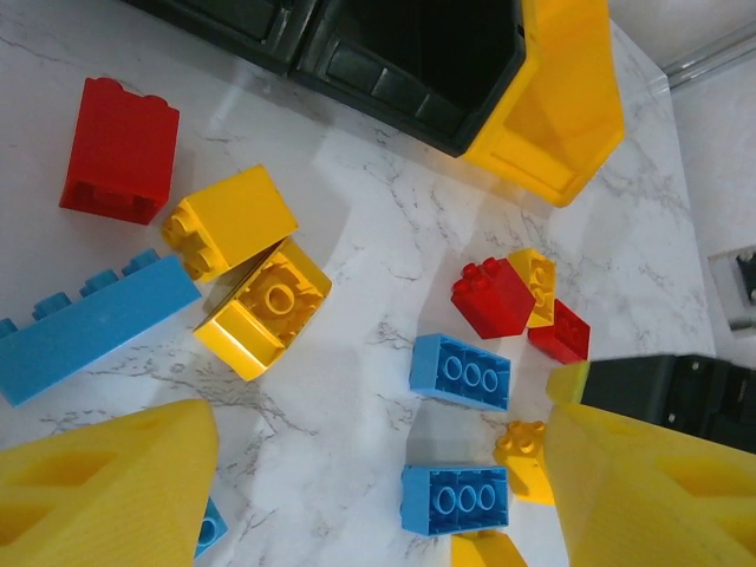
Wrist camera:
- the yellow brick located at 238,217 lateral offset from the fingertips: 5.8 cm left
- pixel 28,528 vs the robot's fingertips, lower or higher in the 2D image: lower
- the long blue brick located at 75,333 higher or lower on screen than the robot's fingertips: higher
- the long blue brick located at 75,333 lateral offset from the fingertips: 9.5 cm left
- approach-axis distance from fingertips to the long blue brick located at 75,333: 4.6 cm
